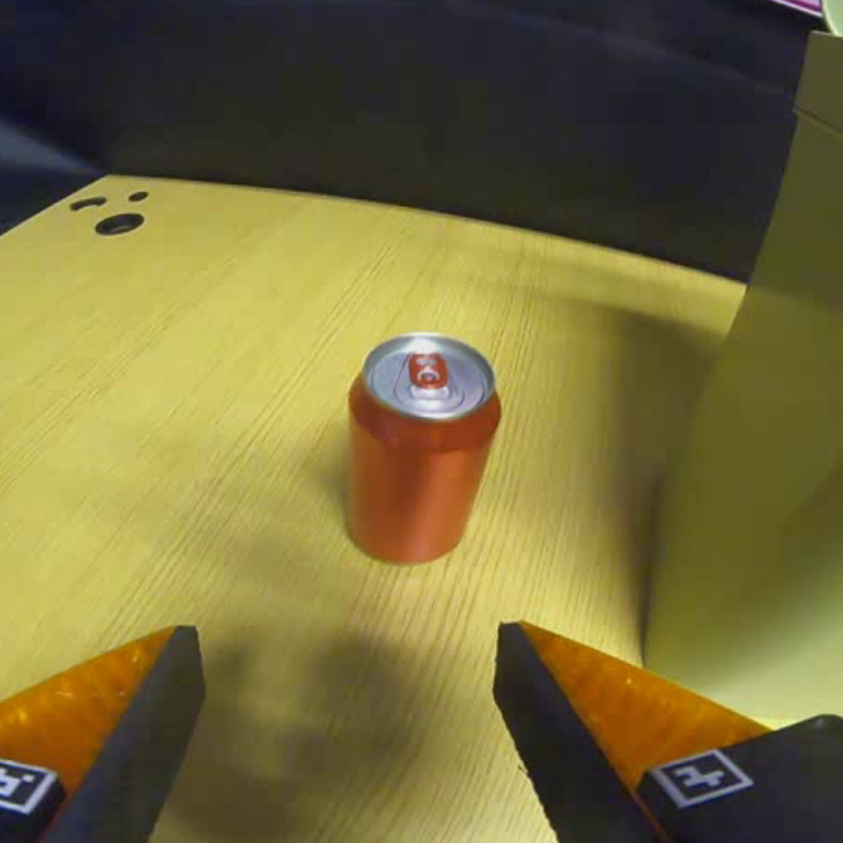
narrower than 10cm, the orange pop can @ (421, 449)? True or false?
True
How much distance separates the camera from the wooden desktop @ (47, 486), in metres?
0.322m
